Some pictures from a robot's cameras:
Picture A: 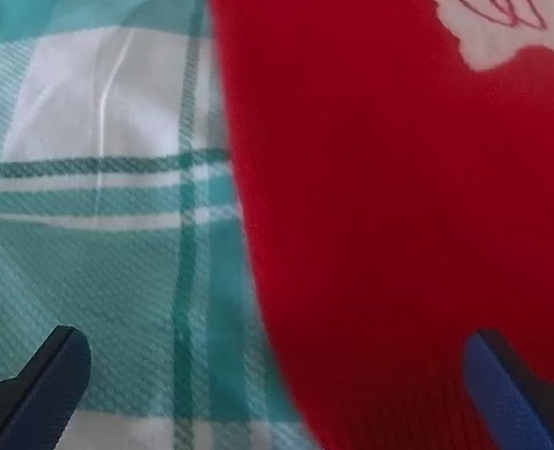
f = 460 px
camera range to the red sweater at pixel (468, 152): 17.3 cm.
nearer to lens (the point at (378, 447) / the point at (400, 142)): The point at (378, 447).
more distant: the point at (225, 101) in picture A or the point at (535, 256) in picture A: The point at (225, 101) in picture A.
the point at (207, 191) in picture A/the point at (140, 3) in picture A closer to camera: The point at (207, 191) in picture A.
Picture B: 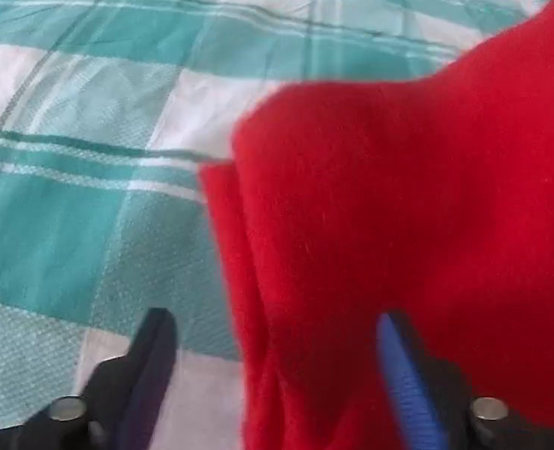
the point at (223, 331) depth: 19.7 cm.
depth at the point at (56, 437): 6.7 cm.
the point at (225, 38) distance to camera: 30.6 cm.
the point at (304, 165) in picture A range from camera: 16.3 cm.
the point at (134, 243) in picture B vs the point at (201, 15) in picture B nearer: The point at (134, 243) in picture B.
